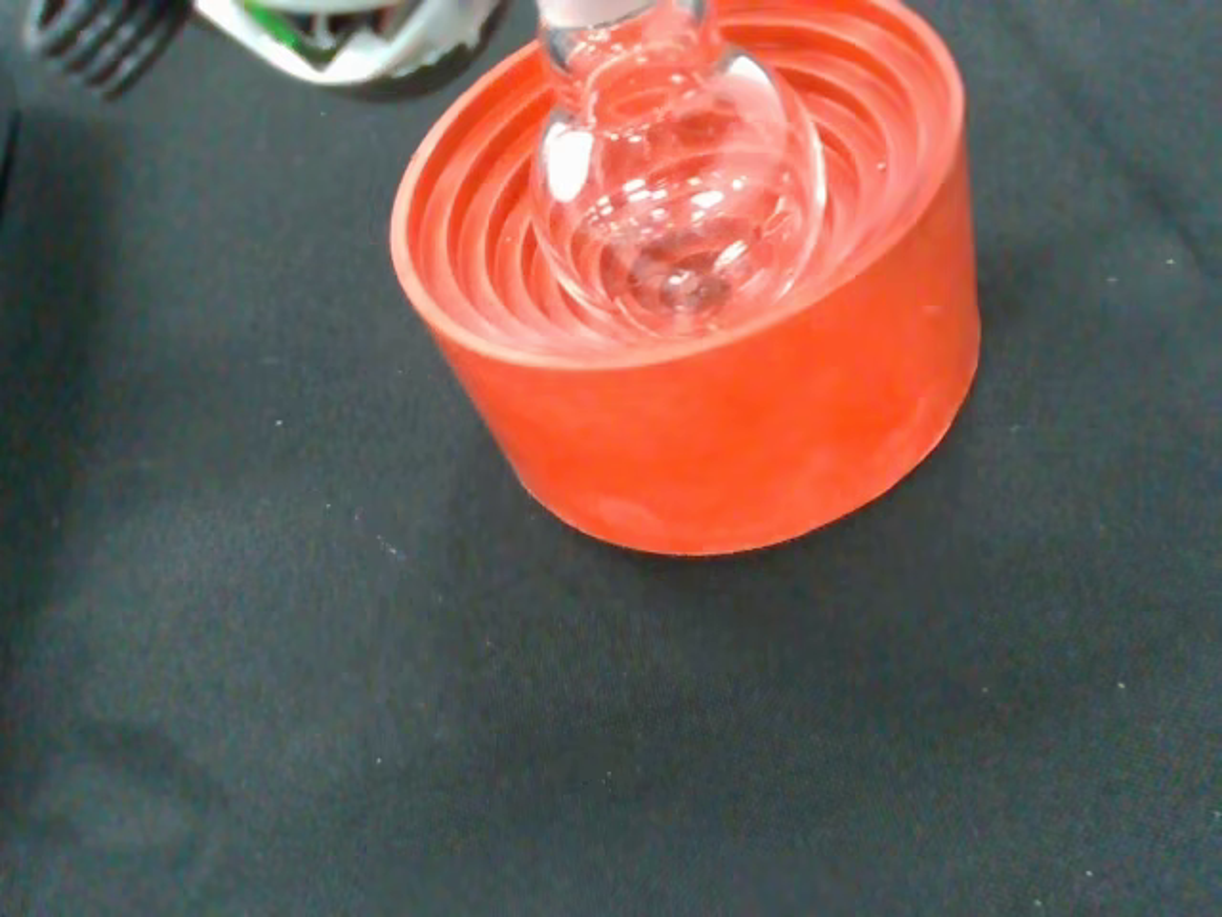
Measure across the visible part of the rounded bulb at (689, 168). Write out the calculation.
Real size ≈ 4.8 cm
Edge pixels: (533, 168), (823, 168)
Apparent size = 823 - 533 = 290 px
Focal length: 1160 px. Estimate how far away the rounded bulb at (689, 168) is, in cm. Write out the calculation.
Distance from the camera = focal length * real size / apparent size = 1160 * 4.8 / 290 = 19.2 cm
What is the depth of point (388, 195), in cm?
28.3
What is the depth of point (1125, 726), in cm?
16.7
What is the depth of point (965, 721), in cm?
17.4
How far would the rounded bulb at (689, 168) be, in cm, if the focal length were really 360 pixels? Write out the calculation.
Distance from the camera = focal length * real size / apparent size = 360 * 4.8 / 290 = 6.0 cm
